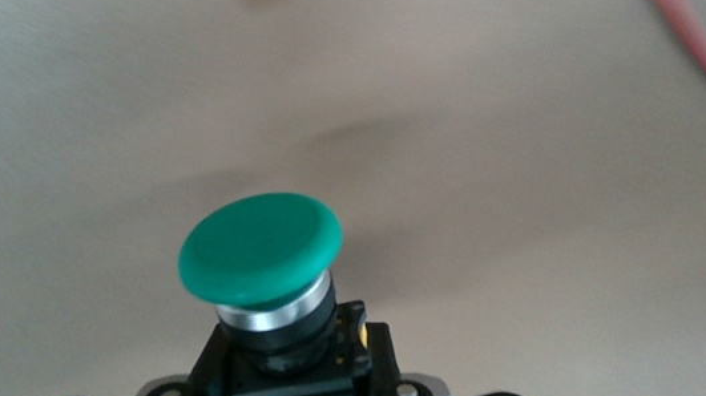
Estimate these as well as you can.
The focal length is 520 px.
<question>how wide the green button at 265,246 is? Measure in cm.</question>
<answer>3.9 centimetres</answer>
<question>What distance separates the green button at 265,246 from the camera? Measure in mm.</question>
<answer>120 millimetres</answer>
